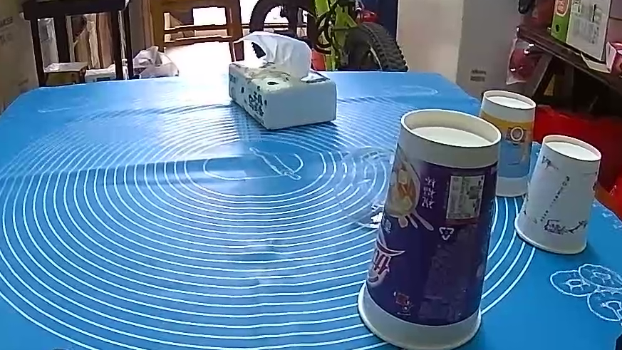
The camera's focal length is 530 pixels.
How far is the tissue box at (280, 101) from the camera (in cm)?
61.4
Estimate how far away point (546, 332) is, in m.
0.296
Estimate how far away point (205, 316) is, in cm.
32.9
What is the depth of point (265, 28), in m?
1.910
